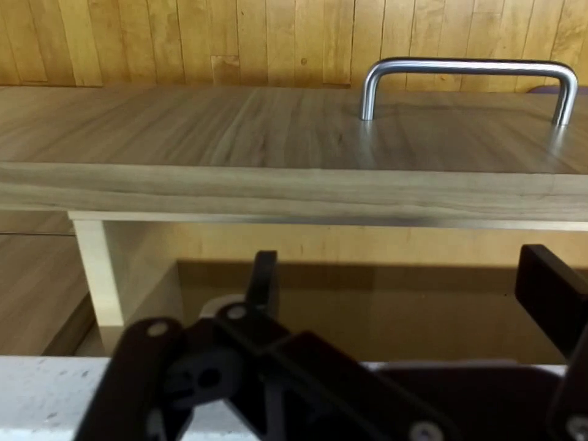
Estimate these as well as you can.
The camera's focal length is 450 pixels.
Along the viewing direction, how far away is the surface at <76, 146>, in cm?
18.9
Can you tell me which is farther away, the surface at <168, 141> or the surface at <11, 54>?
surface at <11, 54>
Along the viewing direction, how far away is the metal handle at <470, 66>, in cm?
22.4
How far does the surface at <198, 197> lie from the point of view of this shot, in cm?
17.5
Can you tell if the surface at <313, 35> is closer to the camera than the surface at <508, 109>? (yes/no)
no
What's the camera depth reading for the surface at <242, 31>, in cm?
89.7
